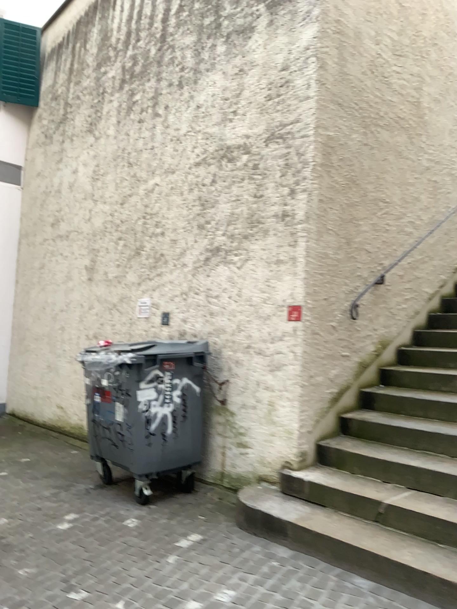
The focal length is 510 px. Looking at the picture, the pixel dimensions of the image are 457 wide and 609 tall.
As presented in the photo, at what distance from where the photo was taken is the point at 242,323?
4441mm

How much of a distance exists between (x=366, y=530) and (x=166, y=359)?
2.00 meters

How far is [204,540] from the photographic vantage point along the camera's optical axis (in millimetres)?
3432

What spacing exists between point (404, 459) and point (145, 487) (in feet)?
6.79

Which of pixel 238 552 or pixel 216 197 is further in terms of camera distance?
pixel 216 197

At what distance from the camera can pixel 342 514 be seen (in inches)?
135

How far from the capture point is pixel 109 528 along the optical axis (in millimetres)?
3715

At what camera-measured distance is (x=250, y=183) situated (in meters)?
4.55

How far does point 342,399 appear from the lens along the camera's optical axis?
14.1ft

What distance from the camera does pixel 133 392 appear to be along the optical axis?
412cm

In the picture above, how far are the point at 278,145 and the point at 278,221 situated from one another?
660 millimetres

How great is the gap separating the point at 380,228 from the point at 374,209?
0.66 ft

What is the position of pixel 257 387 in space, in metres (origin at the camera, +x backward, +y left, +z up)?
(-4.23, -0.23, -0.70)

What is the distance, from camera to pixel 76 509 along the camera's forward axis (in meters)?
4.12

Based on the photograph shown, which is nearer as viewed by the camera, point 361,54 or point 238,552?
point 238,552

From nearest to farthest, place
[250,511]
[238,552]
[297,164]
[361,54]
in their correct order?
[238,552], [250,511], [297,164], [361,54]

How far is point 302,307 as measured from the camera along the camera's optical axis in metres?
3.98

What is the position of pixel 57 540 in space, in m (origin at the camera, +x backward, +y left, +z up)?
(-3.57, 1.20, -1.66)

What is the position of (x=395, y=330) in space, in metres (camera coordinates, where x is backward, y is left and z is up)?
(-4.91, -1.59, -0.27)

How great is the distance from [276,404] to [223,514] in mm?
911

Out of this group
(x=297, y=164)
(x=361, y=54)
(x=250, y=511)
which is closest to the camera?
(x=250, y=511)

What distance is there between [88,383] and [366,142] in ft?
11.0

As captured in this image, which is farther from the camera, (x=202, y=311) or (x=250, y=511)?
(x=202, y=311)
